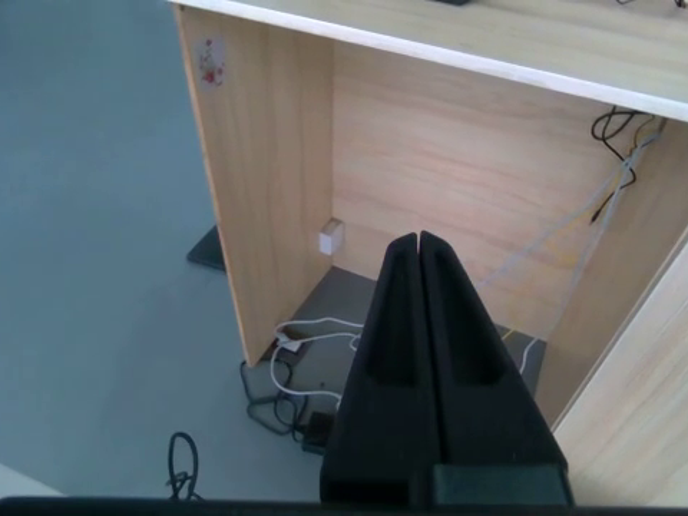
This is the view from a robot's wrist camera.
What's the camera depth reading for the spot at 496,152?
Approx. 1.09m
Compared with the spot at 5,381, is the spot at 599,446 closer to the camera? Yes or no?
Yes
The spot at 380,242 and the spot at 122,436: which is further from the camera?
The spot at 380,242
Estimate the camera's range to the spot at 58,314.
Approx. 1.47m
